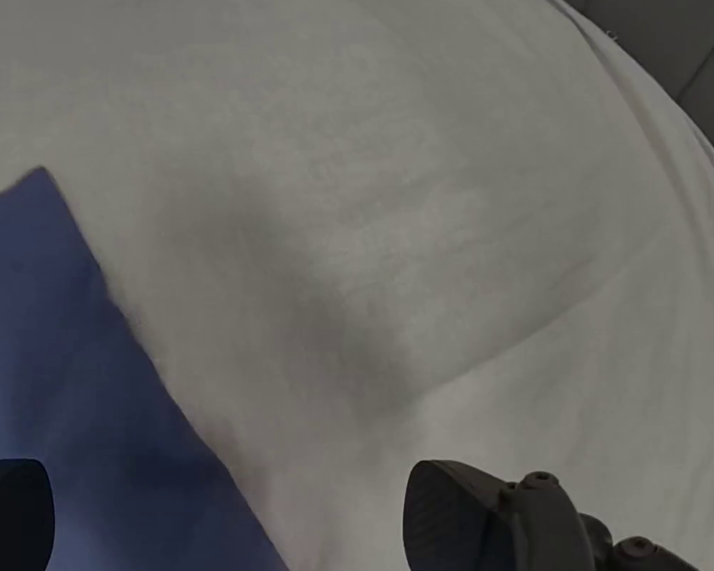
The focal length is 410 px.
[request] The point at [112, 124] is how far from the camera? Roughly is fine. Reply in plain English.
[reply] The distance between the lens and the point at [112, 124] is 17 centimetres.
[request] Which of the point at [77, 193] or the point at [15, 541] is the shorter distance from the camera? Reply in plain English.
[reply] Of the point at [77, 193] and the point at [15, 541], the one in front from the camera's view is the point at [15, 541].
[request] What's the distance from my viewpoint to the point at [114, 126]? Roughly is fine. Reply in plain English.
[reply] The point at [114, 126] sits 17 centimetres from the camera.
